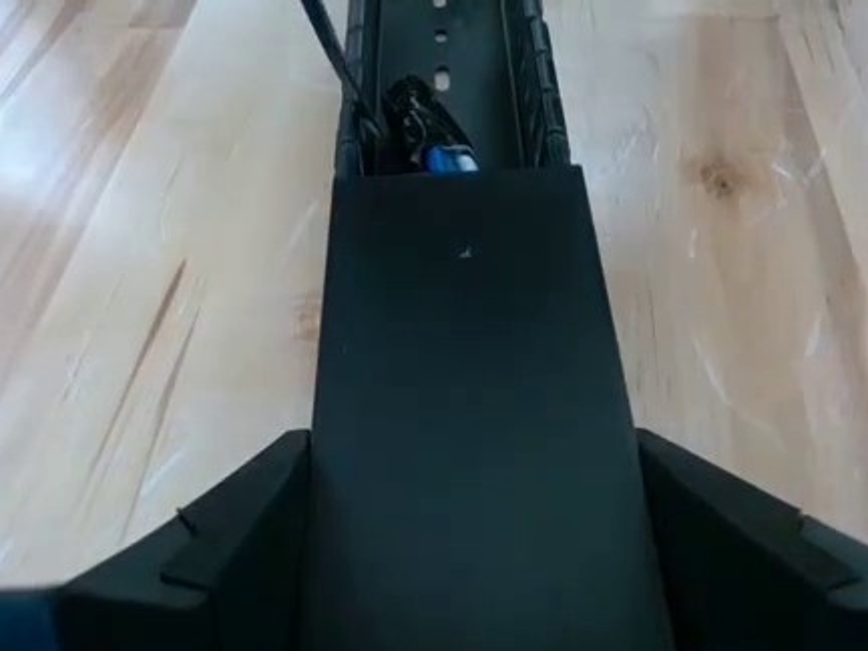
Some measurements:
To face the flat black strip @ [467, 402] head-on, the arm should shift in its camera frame up.
